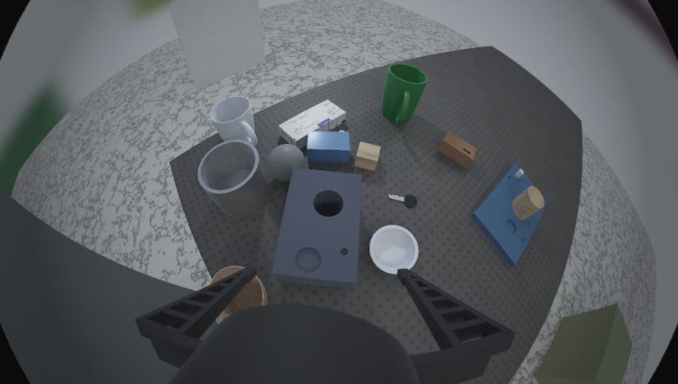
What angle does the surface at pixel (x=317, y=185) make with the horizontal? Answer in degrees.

0°.

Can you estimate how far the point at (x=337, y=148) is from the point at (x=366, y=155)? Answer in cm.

5 cm.

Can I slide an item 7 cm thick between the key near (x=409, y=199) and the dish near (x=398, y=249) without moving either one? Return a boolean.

False

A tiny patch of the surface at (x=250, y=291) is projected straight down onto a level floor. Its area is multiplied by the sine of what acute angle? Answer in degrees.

90°.

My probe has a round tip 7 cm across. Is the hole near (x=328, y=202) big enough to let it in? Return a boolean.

False

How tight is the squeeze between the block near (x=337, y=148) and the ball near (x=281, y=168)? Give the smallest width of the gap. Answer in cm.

1 cm.

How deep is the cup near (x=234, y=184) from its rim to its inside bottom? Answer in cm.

7 cm.

